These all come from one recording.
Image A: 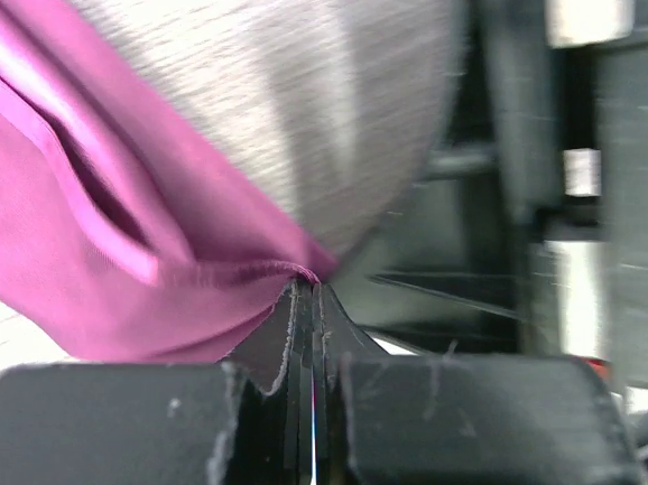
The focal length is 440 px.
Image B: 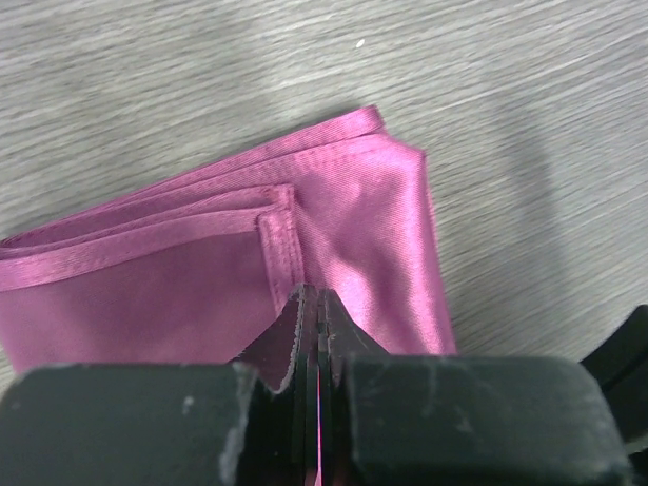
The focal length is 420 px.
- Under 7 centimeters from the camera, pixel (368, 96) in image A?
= no
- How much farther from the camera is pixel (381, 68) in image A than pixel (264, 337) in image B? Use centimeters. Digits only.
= 5.7
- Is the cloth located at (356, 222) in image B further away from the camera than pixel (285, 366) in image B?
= yes
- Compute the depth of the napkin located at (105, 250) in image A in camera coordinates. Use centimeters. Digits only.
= 14.5
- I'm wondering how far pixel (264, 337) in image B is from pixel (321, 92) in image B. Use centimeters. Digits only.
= 9.3
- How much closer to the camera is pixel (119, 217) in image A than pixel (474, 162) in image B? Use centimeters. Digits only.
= 2.8
